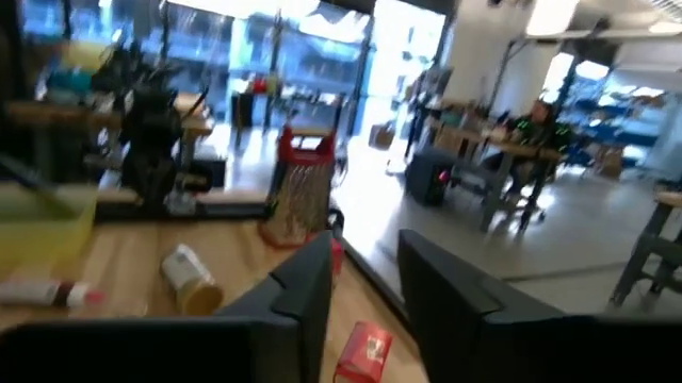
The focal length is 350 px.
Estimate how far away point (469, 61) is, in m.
4.557
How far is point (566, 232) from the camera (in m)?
3.502
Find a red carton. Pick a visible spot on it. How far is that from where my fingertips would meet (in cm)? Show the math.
Where the fingertips would meet: pixel (373, 248), depth: about 10.9 cm
Red carton: pixel (368, 346), depth: about 31.7 cm
Ahead = object depth - fingertip depth = 31.7 - 10.9 = 20.8 cm
Right of the fingertips: about 1.5 cm
Down from the fingertips: about 12.6 cm
Straight-line distance = sqrt(ahead^2 + right^2 + down^2) = sqrt(20.8^2 + 1.5^2 + 12.6^2) = 24.4 cm
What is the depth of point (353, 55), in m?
4.502
